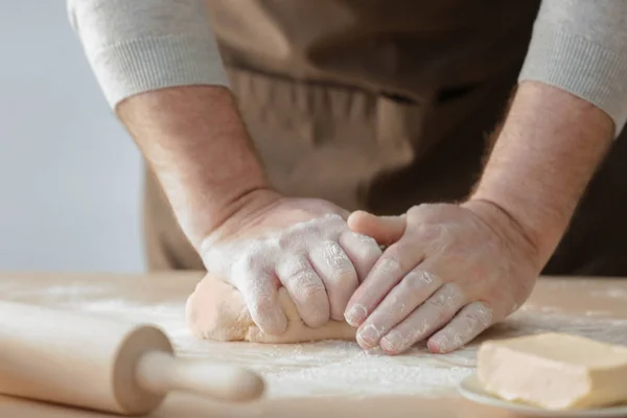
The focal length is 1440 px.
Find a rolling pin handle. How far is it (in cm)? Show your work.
Position in the image: (196, 377)
Opposite edges: (136, 369), (263, 388)
Apparent size = √((263 - 136)² + (388 - 369)²) = 128 px
True size ≈ 10.3 cm
Distance from the camera = focal length · true size / apparent size = 1440 · 10.3 / 128 = 115.9 cm
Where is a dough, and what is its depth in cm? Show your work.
Position in the image: (238, 323)
Opposite edges: (186, 306), (353, 338)
Apparent size = √((353 - 186)² + (338 - 306)²) = 170 px
True size ≈ 17.9 cm
Distance from the camera = focal length · true size / apparent size = 1440 · 17.9 / 170 = 151.6 cm
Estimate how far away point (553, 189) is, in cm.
165.3
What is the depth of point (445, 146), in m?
2.072
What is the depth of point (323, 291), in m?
1.481
